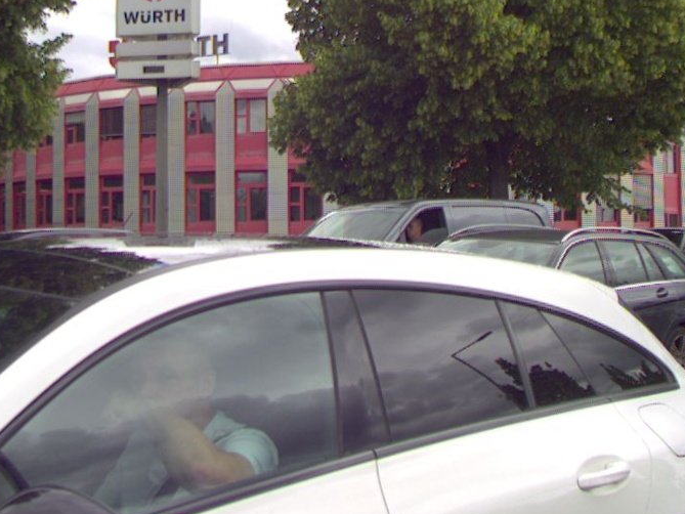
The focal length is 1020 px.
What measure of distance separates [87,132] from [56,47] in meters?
30.6

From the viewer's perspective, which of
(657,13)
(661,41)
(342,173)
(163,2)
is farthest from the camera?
(163,2)

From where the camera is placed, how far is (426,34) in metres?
16.6

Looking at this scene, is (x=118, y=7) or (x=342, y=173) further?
(x=118, y=7)

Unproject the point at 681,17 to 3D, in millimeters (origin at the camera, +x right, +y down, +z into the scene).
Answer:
(5911, -4101, 18790)

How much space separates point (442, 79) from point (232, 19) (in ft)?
83.8

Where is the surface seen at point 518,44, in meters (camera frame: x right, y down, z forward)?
(2.64, -3.14, 15.95)

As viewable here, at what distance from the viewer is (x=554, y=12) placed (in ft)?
57.7

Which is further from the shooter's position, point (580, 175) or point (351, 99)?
point (580, 175)

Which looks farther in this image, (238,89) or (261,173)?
(261,173)

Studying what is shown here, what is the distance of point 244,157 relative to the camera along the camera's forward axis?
39852 mm

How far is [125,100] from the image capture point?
4135cm

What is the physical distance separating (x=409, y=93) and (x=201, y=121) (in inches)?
897

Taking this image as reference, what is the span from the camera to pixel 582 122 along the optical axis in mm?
19864

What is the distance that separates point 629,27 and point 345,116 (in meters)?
5.06

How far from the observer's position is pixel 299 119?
67.3 feet

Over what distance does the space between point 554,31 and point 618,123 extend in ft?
18.3

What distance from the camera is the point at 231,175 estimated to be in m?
39.9

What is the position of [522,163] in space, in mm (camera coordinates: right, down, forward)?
(3972, -2040, 23527)

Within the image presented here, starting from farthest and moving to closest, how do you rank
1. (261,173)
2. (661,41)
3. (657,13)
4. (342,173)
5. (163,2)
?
(261,173), (163,2), (342,173), (661,41), (657,13)

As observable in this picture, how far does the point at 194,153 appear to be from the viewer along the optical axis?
4044 centimetres

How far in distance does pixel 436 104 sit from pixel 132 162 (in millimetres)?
25699

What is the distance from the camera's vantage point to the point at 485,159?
72.3 ft
